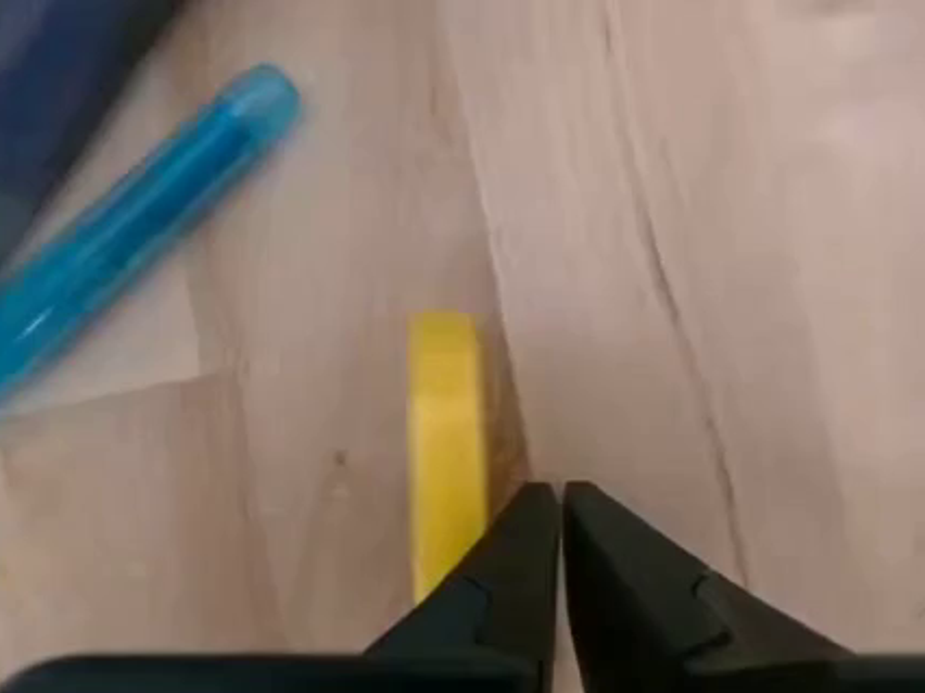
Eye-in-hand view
Prompt: In the end effector frame, what up/down move lines me up with the yellow marker at <446, 424> (inches)? Format: JSON Positive means down.
Response: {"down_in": -0.7}

Prompt: What three-part shift, in the hand's frame, reaches the blue marker at <92, 248> (inches)? Format: JSON Count left and down and forward as positive.
Response: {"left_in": 3.1, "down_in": -1.5, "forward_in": 0.8}

Prompt: Is the yellow marker at <446, 424> left or right of the robot hand? Format: JSON
Response: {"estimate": "left"}

